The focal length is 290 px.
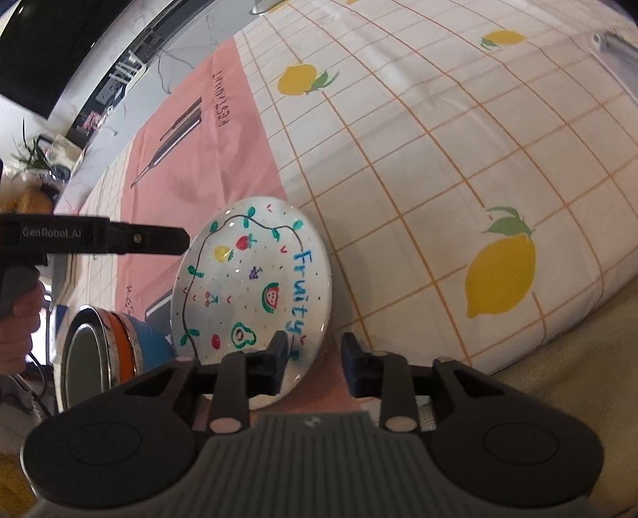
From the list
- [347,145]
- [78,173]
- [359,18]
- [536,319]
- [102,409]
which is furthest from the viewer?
[78,173]

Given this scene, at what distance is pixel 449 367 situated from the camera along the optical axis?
0.083 meters

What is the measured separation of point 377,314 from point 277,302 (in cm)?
6.0

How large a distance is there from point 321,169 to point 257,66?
22.9 centimetres

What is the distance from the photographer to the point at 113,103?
1.303 m

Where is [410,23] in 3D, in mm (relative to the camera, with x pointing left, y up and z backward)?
(-100, 255, -220)

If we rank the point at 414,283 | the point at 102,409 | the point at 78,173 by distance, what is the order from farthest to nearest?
the point at 78,173 → the point at 414,283 → the point at 102,409

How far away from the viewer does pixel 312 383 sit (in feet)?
0.589

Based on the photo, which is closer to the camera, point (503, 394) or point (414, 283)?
point (503, 394)

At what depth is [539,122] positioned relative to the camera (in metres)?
0.143

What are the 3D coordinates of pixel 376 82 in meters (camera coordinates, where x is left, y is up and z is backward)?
(-0.054, 0.161, -0.219)

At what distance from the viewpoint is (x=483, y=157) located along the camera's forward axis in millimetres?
160

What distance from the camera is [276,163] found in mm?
248

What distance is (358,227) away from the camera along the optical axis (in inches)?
7.59

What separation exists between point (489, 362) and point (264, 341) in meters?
0.133

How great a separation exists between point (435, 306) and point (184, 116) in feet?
1.439

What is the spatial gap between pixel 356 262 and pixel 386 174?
2.53 inches

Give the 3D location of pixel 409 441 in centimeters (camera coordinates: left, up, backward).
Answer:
(-1.9, -3.4, -5.0)

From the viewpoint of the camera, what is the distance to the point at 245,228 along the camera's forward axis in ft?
0.694

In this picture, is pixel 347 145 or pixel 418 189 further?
pixel 347 145

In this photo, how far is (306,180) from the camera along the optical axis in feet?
0.737

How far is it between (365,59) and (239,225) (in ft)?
0.655

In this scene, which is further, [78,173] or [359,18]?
[78,173]
